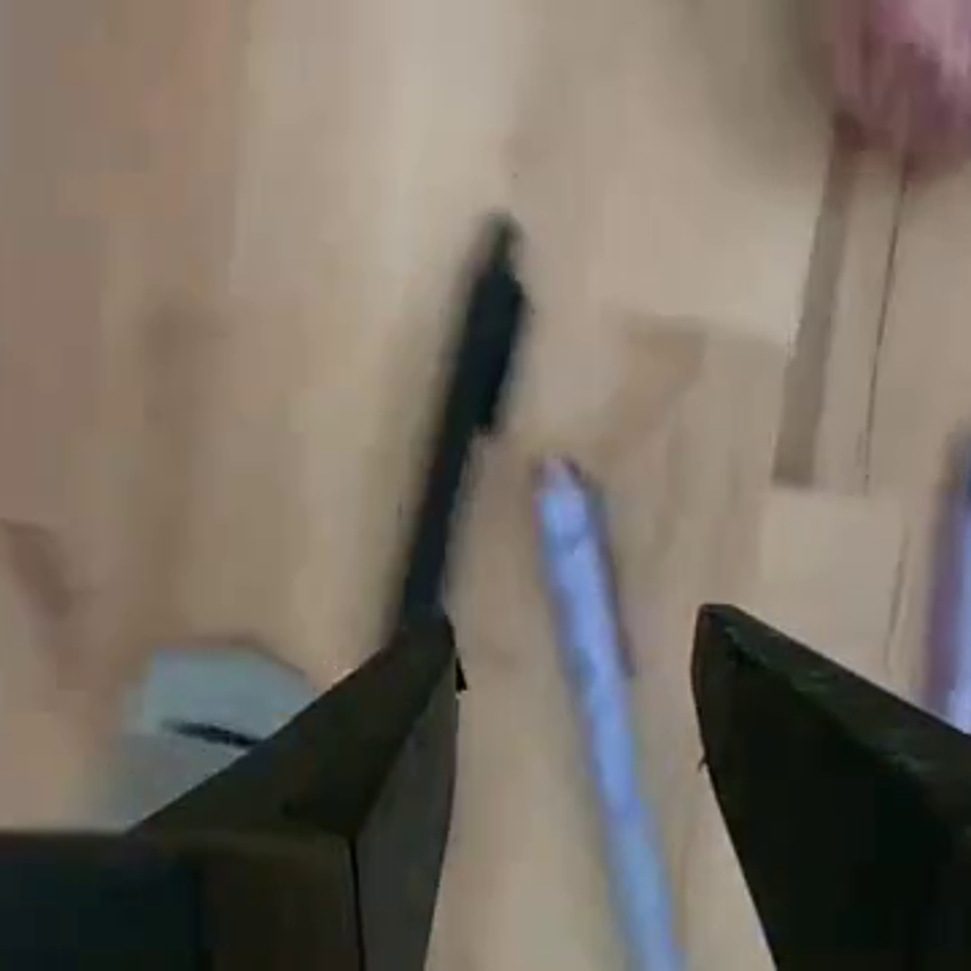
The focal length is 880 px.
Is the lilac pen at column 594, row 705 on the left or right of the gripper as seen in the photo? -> right
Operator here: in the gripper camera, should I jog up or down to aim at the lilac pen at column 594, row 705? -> down
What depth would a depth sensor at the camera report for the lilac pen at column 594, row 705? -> 183 mm
